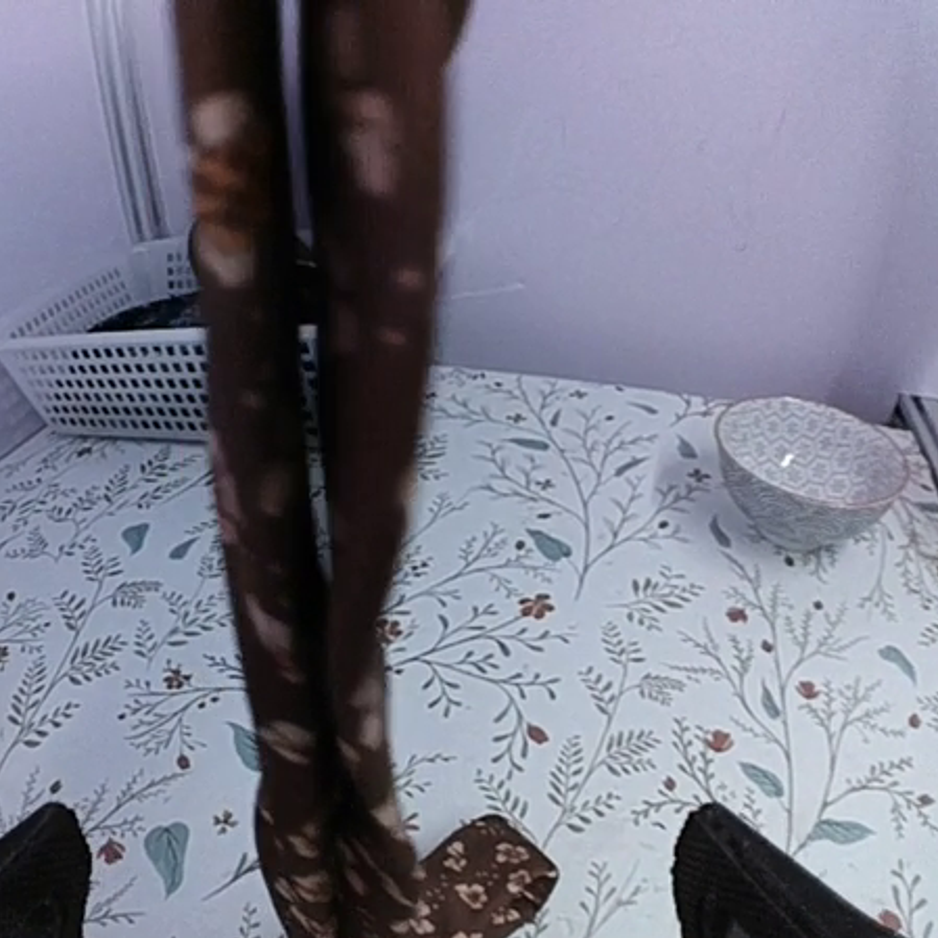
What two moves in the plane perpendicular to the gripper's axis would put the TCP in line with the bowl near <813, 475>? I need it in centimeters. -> right 26.4 and down 6.7
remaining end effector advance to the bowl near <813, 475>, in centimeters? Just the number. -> 28.5
